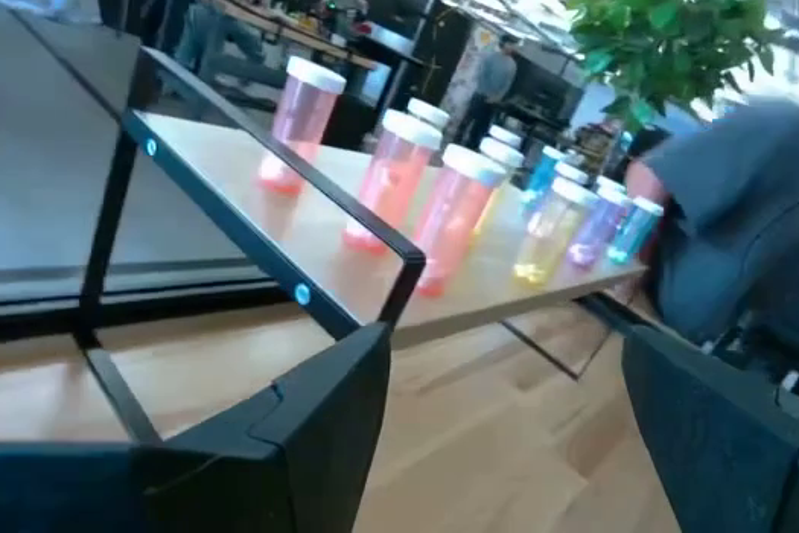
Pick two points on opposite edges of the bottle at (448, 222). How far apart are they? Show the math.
Actual span ≈ 2.2 cm
Edges: (424, 210), (471, 234)
Apparent span = sqrt((471 - 424)^2 + (234 - 210)^2) = 53 px
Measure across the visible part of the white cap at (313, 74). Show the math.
Actual span ≈ 2.7 cm
Edges: (289, 64), (344, 88)
Apparent span = sqrt((344 - 289)^2 + (88 - 64)^2) = 60 px
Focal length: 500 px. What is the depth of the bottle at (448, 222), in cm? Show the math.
Depth = focal length * actual span / apparent span = 500 * 2.2 / 53 = 20.8 cm
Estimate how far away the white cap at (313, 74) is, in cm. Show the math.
Depth = focal length * actual span / apparent span = 500 * 2.7 / 60 = 22.5 cm
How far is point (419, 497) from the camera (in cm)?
30.8
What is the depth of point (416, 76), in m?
4.862
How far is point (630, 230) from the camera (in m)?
0.448
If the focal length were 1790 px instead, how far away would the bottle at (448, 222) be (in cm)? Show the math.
Depth = focal length * actual span / apparent span = 1790 * 2.2 / 53 = 74.3 cm
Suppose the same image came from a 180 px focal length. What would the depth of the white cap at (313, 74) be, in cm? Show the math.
Depth = focal length * actual span / apparent span = 180 * 2.7 / 60 = 8.1 cm
